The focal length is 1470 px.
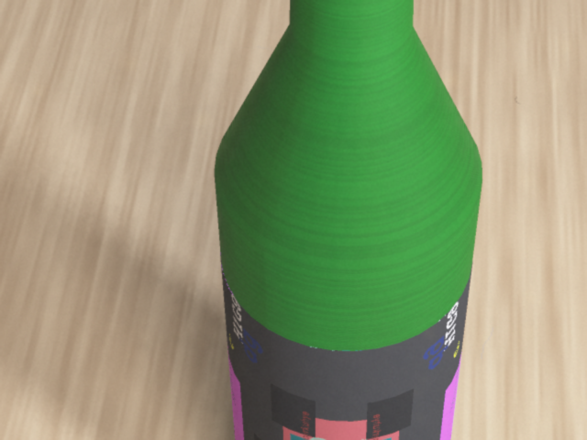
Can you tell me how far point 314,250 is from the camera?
1.282 feet

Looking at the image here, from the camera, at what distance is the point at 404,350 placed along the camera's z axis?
0.425 metres

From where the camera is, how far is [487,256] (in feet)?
2.085

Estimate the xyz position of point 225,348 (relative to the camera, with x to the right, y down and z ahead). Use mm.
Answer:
(-28, 53, 605)

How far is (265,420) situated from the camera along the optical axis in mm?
464

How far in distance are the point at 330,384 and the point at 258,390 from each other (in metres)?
0.032

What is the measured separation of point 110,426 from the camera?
0.581 metres

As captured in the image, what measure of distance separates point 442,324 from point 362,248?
2.08 inches

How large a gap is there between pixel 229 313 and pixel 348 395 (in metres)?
0.044

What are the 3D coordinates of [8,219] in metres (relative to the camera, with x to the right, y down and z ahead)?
(-0.126, 0.000, 0.653)

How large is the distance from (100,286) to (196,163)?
0.081 metres

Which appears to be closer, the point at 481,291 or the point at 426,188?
the point at 426,188

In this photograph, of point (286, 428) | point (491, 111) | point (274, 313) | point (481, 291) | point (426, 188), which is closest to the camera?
point (426, 188)

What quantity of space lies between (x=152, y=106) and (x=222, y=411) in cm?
17.7

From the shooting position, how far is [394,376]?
1.420 ft

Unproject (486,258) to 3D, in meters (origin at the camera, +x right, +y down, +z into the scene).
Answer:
(0.083, 0.017, 0.635)

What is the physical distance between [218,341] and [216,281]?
1.24 inches

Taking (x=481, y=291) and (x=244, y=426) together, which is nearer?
(x=244, y=426)

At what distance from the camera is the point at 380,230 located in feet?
1.271

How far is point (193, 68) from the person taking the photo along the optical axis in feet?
2.348

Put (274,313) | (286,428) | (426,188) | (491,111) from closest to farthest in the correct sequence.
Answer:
(426,188) < (274,313) < (286,428) < (491,111)

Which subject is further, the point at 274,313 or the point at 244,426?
the point at 244,426

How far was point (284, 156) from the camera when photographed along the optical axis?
15.12 inches
